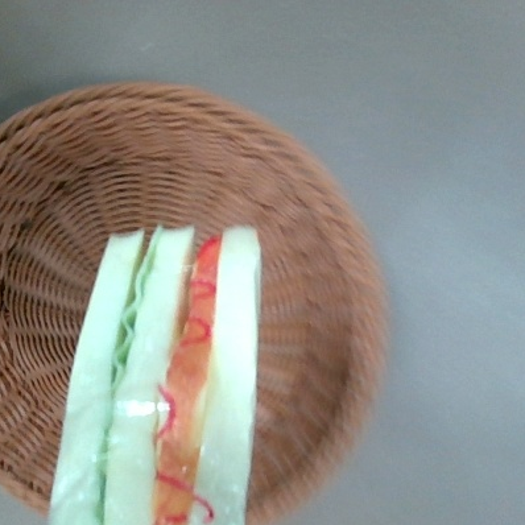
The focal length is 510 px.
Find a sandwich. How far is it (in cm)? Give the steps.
Pixel: (149, 491)
Edge pixels: (63, 422), (252, 437)
Size in pixels = √((252 - 63)² + (437 - 422)²) = 190 px
Physical size ≈ 4.3 cm
Distance from the camera = focal length × physical size / size in pixels = 510 × 4.3 / 190 = 11.5 cm
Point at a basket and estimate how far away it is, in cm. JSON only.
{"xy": [99, 161], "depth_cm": 32.1}
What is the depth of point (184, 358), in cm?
11.6
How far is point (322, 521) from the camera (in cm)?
39.0
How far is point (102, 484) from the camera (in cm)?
10.9
